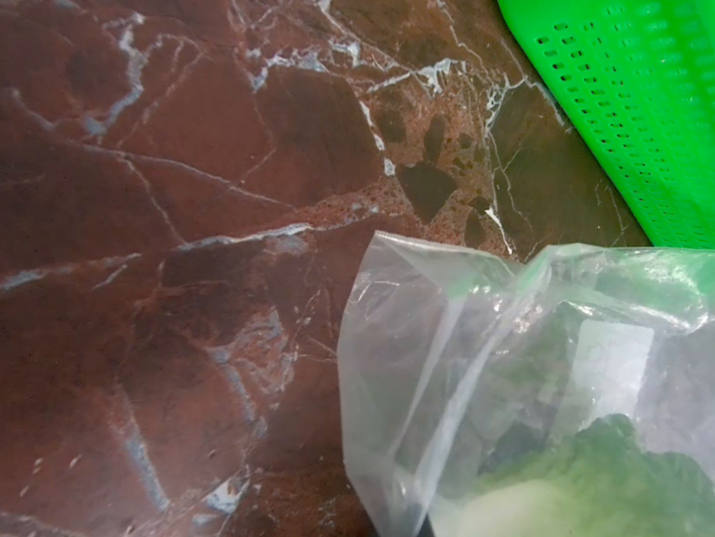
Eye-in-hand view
1. For my depth test, please say which of the spot at pixel column 545, row 35 and the spot at pixel column 307, row 157 is the farther object. Use a full sentence.
Of the two, the spot at pixel column 545, row 35 and the spot at pixel column 307, row 157, the farther is the spot at pixel column 545, row 35.
2. How far off is the spot at pixel column 280, row 297 from the spot at pixel column 55, row 60? Use a full sentence.
distance from the spot at pixel column 55, row 60 to the spot at pixel column 280, row 297 is roughly 8.1 centimetres
3. Okay, how far behind the spot at pixel column 55, row 60 does the spot at pixel column 573, row 160 sit? Use a full sentence.
Compared with the spot at pixel column 55, row 60, the spot at pixel column 573, row 160 is farther from the lens by 12.2 centimetres.
4. Give the depth of the spot at pixel column 617, row 90 relative to the camera. Use a full sentence.
In camera coordinates, the spot at pixel column 617, row 90 has a depth of 18.6 centimetres.
5. In three-dimensional space, how far apart are the spot at pixel column 340, row 62 and the spot at pixel column 573, row 160? Use a full sentence.
From the spot at pixel column 340, row 62 to the spot at pixel column 573, row 160 it is 15.3 centimetres.
6. Distance from the spot at pixel column 307, row 157 to the spot at pixel column 545, row 35? Use a full sentence.
The direct distance between the spot at pixel column 545, row 35 and the spot at pixel column 307, row 157 works out to 12.3 centimetres.
7. i need the depth for the spot at pixel column 340, row 62
Use a full sentence.
Relative to the camera, the spot at pixel column 340, row 62 sits at a depth of 16.1 centimetres.
8. What's the range from the camera to the spot at pixel column 280, row 297? Use a full sentence.
The camera sees the spot at pixel column 280, row 297 at a depth of 15.0 centimetres.
